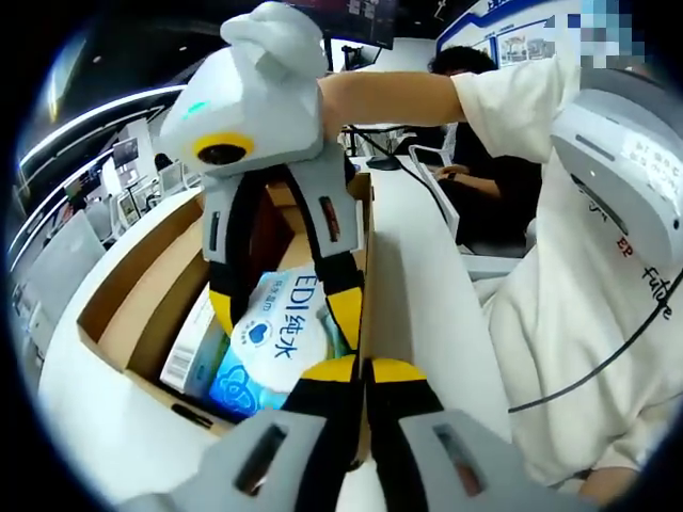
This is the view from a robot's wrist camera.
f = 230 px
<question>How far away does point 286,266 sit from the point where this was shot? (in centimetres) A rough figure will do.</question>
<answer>28 cm</answer>
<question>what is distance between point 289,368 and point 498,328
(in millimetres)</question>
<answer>241 mm</answer>
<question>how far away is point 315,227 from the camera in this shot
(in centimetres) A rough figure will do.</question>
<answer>13 cm</answer>
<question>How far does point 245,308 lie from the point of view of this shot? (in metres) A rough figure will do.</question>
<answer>0.15 m</answer>
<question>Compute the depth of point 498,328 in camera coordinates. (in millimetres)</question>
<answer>226 mm</answer>
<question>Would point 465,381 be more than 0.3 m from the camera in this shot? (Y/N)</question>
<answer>N</answer>
